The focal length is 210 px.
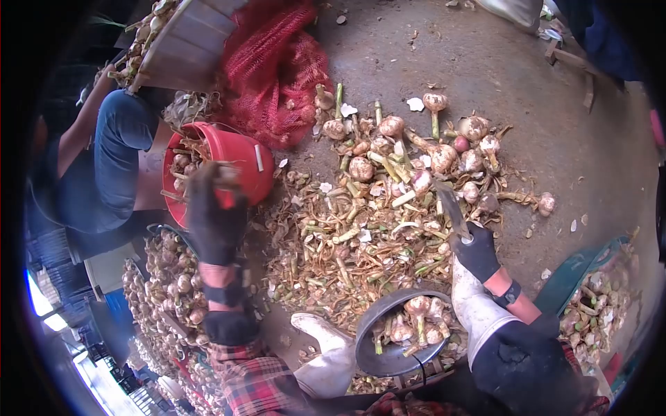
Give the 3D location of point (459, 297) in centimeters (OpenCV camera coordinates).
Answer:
(24.4, 18.2, 39.6)

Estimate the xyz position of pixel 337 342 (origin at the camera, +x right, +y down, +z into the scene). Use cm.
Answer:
(-3.0, 36.0, 52.5)

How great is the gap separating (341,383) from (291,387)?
27.0cm

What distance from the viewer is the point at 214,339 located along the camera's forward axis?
22.5 centimetres

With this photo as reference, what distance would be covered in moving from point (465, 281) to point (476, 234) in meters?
0.140

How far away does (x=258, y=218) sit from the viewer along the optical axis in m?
0.609

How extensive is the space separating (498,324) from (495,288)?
0.083 metres

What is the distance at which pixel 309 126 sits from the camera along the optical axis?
513mm

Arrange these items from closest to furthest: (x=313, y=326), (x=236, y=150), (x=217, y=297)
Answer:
(x=217, y=297), (x=236, y=150), (x=313, y=326)

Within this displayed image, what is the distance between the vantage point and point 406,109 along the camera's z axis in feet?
1.490

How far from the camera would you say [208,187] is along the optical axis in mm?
215

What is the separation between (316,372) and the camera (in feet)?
1.333

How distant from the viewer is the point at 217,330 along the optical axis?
0.227 m

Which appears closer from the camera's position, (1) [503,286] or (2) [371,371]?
(1) [503,286]

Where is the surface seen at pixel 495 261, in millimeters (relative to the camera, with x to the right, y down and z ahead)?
(258, 83, 303)

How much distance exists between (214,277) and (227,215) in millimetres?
88

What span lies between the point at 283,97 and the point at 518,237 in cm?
72.7

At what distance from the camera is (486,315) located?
25.8 centimetres

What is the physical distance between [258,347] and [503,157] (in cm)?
64.0

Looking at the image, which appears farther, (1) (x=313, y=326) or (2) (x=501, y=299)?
(1) (x=313, y=326)

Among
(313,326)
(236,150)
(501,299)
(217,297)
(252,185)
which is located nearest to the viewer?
(217,297)

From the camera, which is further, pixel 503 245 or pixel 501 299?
pixel 503 245

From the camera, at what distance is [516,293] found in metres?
0.256
